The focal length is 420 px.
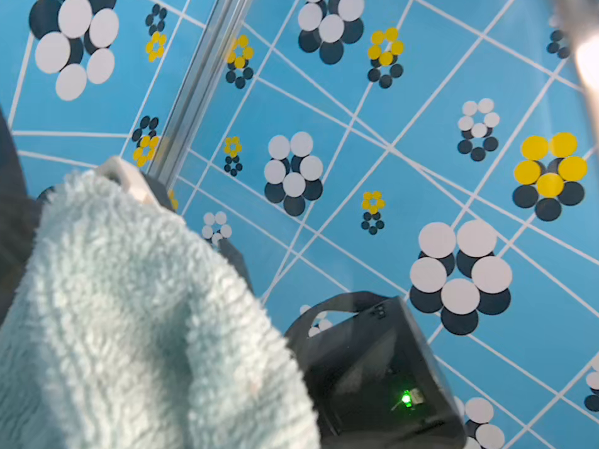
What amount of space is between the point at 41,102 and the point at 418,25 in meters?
0.49

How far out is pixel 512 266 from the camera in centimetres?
61.0

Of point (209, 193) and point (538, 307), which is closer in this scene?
point (538, 307)

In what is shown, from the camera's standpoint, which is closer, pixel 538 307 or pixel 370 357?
pixel 370 357

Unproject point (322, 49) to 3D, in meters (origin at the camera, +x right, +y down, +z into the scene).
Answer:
(0.029, -0.243, 0.632)

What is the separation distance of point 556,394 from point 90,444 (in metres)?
0.69

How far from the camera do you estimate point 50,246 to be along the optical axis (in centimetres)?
7.0

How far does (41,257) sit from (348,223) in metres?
0.60

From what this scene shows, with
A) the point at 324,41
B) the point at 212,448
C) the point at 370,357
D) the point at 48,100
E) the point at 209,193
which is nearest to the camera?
the point at 212,448

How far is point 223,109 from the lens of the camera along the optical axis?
691mm

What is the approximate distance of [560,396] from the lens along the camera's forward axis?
61.7 cm

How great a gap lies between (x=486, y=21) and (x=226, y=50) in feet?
1.21

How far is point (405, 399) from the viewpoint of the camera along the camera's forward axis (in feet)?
0.65

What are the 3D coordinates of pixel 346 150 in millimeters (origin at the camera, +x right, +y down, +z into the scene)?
(65, -105, 648)

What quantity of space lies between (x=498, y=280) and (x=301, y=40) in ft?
1.39

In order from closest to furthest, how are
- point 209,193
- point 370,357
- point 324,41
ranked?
point 370,357, point 324,41, point 209,193

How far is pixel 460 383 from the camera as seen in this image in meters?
0.65

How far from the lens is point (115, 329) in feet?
0.22

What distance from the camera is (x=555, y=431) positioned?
0.63m

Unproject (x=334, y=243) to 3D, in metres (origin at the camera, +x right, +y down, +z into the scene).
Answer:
(0.050, 0.025, 0.674)

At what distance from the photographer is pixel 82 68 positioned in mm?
465

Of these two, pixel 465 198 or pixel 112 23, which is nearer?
pixel 112 23

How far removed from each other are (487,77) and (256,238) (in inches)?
15.43
